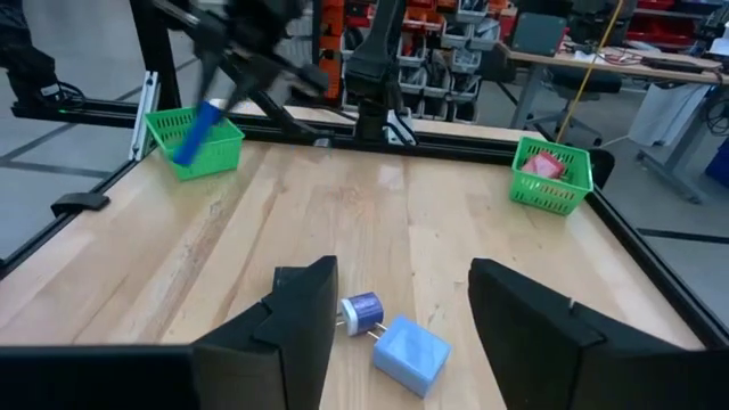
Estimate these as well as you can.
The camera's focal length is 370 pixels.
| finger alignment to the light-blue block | Right by 2.7 cm and down by 16.8 cm. |
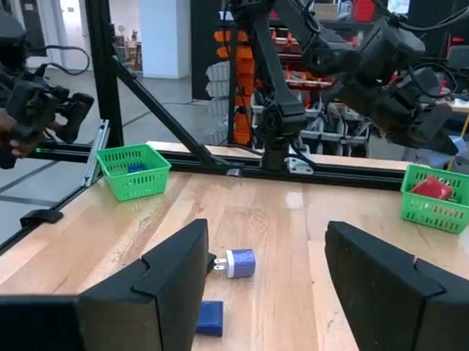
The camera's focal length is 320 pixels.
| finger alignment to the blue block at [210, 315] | Left by 3.7 cm and down by 19.3 cm. |
